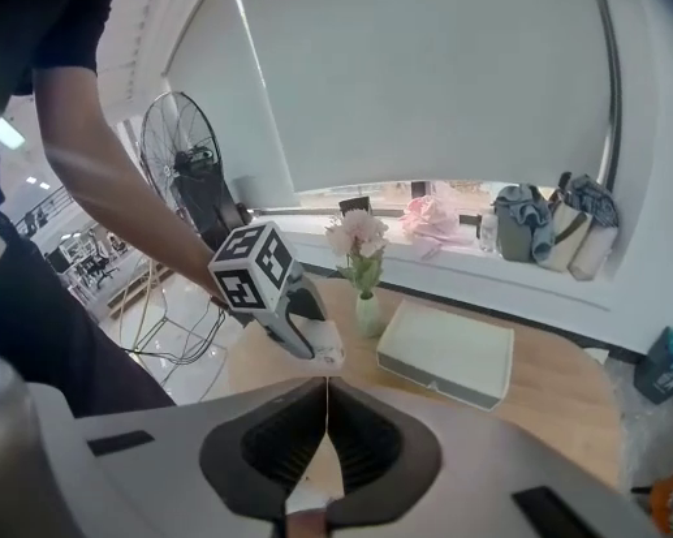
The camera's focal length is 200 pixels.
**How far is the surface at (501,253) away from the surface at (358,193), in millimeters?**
Looks like 930 millimeters.

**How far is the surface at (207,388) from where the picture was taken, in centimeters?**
I'd say 88.8 centimeters.

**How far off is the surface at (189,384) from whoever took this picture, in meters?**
Close to 0.920 meters.

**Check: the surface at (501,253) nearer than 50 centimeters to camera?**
Nope.

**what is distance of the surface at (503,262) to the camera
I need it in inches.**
Its depth is about 26.9 inches.

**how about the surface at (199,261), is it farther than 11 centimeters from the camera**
Yep.

